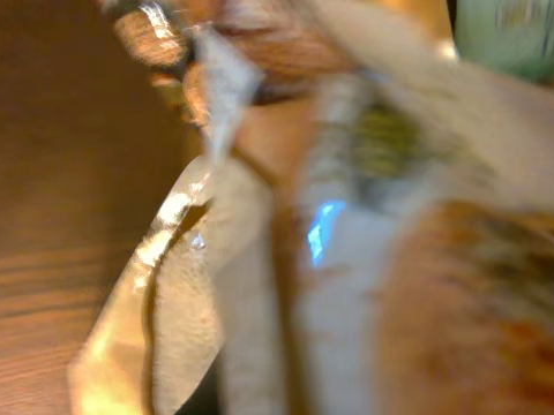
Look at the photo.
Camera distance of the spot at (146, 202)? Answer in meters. 0.166
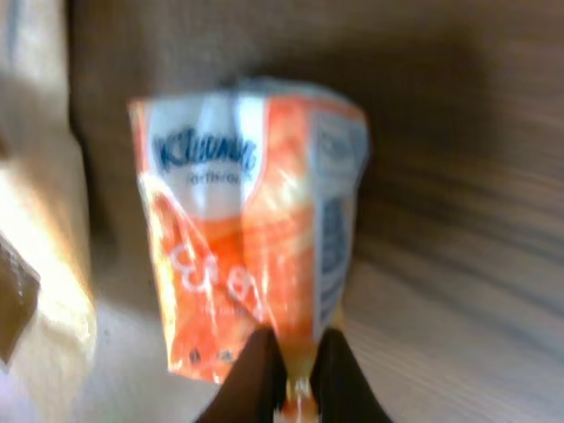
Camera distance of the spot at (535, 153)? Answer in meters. 0.075
